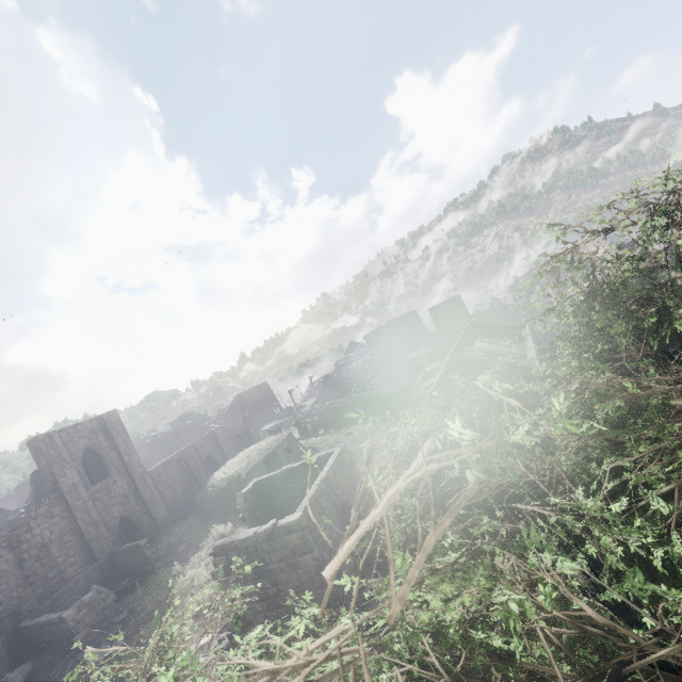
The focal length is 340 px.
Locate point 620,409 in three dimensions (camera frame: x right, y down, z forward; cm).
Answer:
(193, 47, 236)

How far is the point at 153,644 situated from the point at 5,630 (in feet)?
86.5

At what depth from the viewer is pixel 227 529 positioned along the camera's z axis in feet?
83.5

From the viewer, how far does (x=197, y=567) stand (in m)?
21.9

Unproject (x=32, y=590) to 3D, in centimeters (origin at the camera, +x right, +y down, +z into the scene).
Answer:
(-1838, 1489, 2031)

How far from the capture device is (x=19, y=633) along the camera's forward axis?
727 inches

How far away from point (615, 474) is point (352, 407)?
39603mm

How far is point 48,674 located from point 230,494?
1287cm

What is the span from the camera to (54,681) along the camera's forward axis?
52.1ft

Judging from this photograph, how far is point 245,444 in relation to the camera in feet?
136

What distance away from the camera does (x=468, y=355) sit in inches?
1041

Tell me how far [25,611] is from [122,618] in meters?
6.35

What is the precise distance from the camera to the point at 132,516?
87.7 ft

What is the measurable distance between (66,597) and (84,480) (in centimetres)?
711

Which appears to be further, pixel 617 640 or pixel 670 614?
pixel 670 614

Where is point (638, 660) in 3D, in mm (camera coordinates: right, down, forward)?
(1256, 1345, 1438)

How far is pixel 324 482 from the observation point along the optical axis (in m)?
14.1

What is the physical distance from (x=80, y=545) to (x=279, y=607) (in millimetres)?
19352

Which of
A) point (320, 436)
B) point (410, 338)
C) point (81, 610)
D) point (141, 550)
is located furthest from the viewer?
point (410, 338)

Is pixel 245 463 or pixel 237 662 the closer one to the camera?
pixel 237 662

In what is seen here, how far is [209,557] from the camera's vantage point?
22656mm

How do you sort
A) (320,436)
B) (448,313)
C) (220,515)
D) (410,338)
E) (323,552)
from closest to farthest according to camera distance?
1. (323,552)
2. (220,515)
3. (320,436)
4. (448,313)
5. (410,338)

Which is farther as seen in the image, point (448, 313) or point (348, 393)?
point (448, 313)
